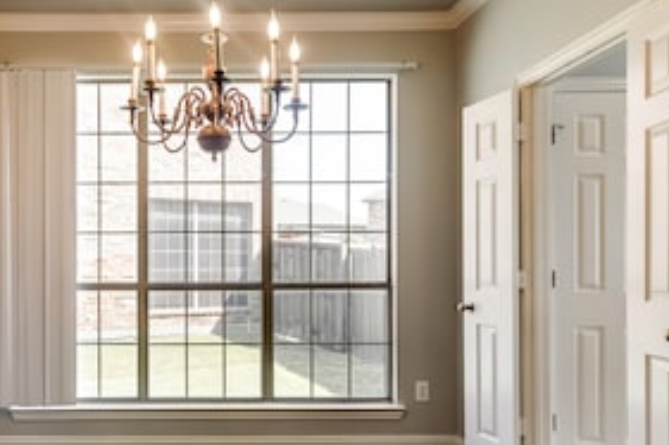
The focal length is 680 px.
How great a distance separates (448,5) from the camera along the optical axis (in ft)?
14.0

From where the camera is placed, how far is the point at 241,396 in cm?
418

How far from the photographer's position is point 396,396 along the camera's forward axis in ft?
13.9

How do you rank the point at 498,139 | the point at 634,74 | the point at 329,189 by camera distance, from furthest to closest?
the point at 329,189 > the point at 498,139 > the point at 634,74

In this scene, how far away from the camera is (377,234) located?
442 cm

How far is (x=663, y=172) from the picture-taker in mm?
2437

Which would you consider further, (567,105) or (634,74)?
(567,105)

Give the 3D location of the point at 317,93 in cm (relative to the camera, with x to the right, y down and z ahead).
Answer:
(-14, -80, 442)

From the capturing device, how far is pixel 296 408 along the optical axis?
4.11 metres

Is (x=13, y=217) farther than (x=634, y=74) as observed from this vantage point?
Yes

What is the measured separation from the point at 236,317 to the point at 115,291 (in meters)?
0.78

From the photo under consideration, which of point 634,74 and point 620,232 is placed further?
point 620,232

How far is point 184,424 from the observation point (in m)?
3.97

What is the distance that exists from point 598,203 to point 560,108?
0.54 m

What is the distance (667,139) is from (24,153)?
10.5ft

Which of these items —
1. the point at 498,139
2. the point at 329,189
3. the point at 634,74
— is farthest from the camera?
the point at 329,189

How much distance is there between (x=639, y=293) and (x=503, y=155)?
130 cm

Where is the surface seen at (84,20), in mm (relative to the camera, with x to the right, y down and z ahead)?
(-1499, -1200, 3945)

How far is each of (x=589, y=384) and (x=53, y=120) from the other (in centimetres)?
332

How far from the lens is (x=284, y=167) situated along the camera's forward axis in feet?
14.2

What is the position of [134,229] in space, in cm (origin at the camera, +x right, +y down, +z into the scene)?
(-127, 5, 413)

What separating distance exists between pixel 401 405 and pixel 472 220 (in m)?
1.20

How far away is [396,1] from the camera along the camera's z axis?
13.5 feet
